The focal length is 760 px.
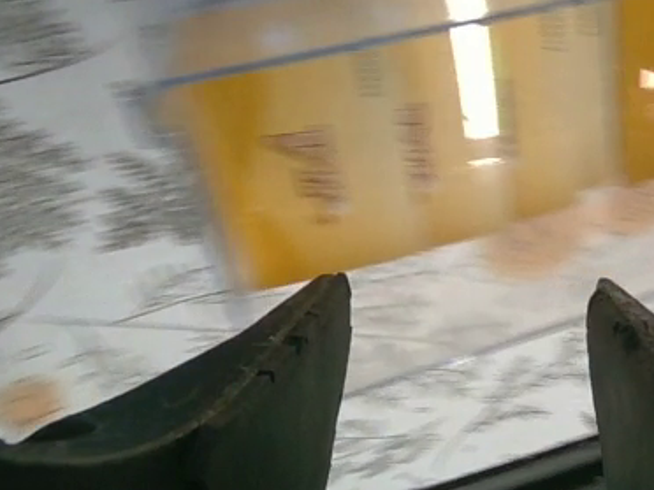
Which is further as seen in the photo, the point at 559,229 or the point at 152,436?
the point at 559,229

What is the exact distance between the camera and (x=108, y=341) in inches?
10.20

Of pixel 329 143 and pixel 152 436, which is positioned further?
pixel 329 143

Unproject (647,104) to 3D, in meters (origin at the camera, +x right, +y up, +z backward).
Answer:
(0.106, 0.047, -0.235)

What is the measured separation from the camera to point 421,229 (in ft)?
0.824

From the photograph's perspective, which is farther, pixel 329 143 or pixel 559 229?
pixel 559 229

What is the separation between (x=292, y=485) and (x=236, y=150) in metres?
0.139

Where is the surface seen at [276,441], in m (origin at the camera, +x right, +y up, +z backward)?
(-0.005, -0.023, -0.095)

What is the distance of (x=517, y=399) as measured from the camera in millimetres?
304

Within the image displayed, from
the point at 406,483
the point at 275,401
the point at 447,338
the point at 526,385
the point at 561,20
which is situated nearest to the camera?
the point at 275,401

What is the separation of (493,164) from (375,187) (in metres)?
0.039

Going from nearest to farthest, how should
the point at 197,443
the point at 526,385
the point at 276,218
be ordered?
the point at 197,443
the point at 276,218
the point at 526,385

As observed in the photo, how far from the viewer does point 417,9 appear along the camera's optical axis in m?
0.210

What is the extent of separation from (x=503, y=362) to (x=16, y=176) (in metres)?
0.178

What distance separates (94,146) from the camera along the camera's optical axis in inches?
8.76

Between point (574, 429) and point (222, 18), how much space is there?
0.225 meters

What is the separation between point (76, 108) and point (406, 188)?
3.81 inches

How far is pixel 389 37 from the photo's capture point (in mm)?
214

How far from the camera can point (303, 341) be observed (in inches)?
4.24

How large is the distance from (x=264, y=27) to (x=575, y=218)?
0.412 ft

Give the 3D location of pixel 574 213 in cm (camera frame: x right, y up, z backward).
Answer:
(8.7, 1.1, -25.6)

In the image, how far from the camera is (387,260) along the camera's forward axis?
25.6 centimetres

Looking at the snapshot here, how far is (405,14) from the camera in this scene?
21.1cm
